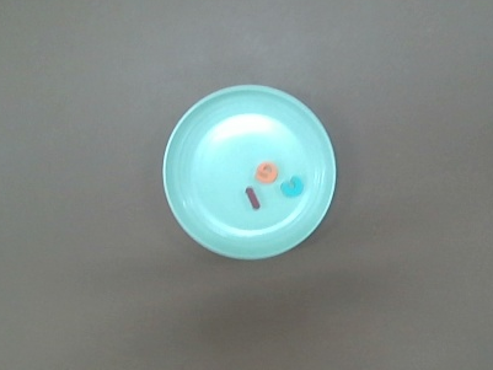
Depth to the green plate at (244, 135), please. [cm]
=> roughly 55.7 cm
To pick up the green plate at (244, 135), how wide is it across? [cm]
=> roughly 19.7 cm
